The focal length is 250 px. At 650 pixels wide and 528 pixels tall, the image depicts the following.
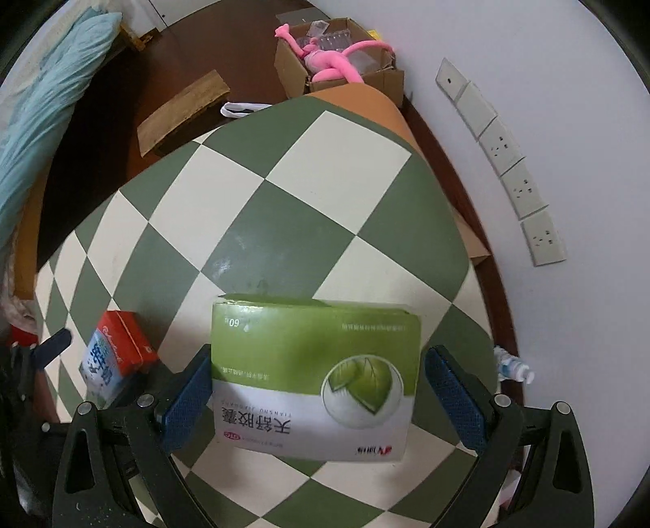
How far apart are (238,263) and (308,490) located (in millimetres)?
181

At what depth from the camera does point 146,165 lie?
2.251ft

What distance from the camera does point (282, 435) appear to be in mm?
89

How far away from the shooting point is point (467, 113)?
35.4 centimetres

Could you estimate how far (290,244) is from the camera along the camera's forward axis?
0.159 meters

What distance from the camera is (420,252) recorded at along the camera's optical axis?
0.150 m

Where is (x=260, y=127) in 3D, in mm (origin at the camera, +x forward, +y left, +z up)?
(171, 50, 119)

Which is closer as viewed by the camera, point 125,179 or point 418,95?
point 418,95

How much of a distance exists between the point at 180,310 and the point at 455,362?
0.576 feet

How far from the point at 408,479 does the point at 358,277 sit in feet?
0.523

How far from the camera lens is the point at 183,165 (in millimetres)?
175

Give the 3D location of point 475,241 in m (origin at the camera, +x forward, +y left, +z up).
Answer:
(0.484, -0.342, 0.078)

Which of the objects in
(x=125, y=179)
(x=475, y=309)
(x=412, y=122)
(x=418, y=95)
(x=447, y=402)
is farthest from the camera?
(x=125, y=179)

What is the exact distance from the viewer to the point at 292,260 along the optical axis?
15.8 centimetres

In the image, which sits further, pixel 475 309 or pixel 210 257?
pixel 210 257

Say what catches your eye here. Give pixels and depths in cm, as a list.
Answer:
- checkered bench (336, 162): 16.2 cm

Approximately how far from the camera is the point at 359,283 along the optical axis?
15.3 centimetres

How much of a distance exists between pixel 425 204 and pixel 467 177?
17.74 inches
